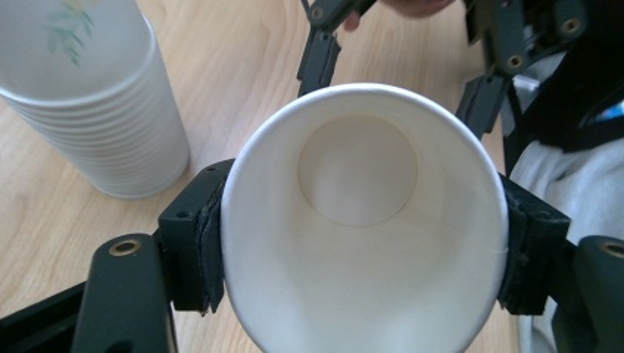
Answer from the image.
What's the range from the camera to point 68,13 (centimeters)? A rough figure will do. 11 cm
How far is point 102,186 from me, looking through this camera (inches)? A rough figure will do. 8 in
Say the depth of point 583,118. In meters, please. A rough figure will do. 0.28 m
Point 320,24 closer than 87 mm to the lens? No
